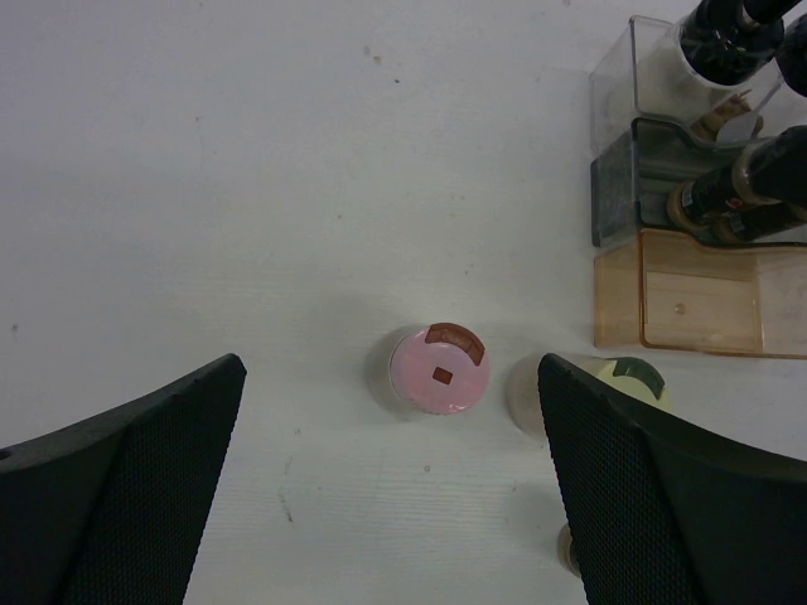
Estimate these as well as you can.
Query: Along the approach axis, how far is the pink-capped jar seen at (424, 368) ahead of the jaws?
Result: 6.0 cm.
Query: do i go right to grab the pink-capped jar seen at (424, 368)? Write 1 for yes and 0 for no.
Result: 1
